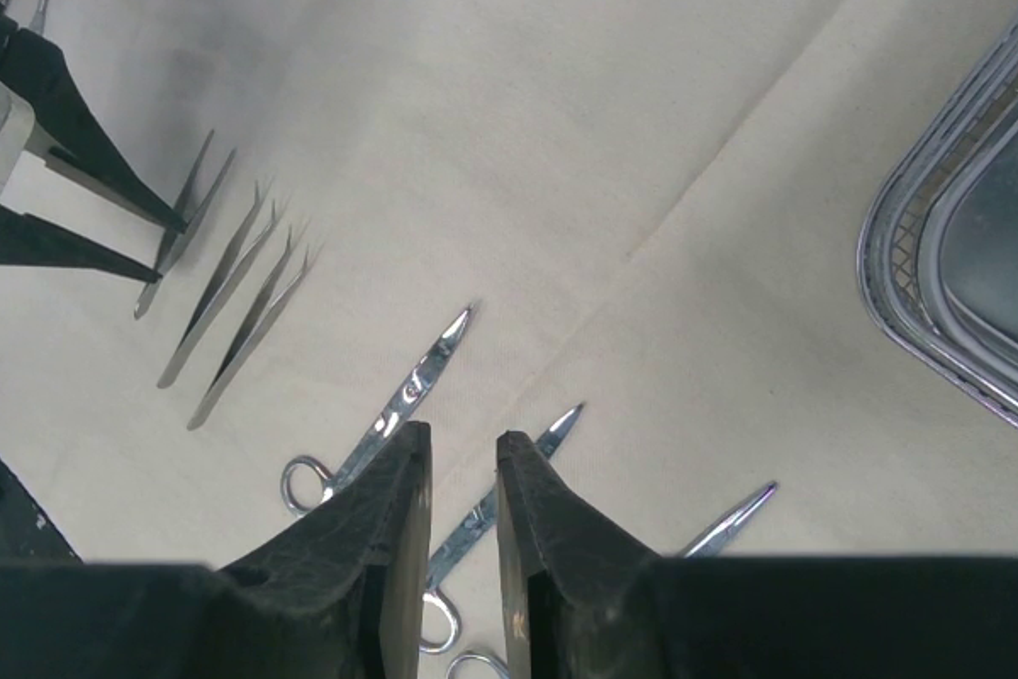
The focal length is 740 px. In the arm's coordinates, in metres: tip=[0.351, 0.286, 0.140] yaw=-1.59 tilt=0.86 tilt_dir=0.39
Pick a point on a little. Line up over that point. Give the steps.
Little: pixel (470, 528)
Going straight down, the gripper lands at: (612, 373)
Error right in the image: about -0.058 m
Error up in the image: about -0.066 m
Image right, in the arm's axes = (cos(yaw), sin(yaw)) = (cos(-1.59), sin(-1.59)) = (-0.019, -1.000)
Image up, in the arm's axes = (-sin(yaw), cos(yaw)) = (1.000, -0.019)
Move = error right * image right + error up * image up = -0.058 * (-0.019, -1.000) + (-0.066) * (1.000, -0.019) = (-0.065, 0.059) m
Target = tip + move = (0.351, 0.286) + (-0.065, 0.059) = (0.286, 0.345) m
Length of the move = sqrt((-0.065)^2 + 0.059^2) = 0.088 m
Lined up already (within 0.02 m)? 0.088 >= 0.02, so no
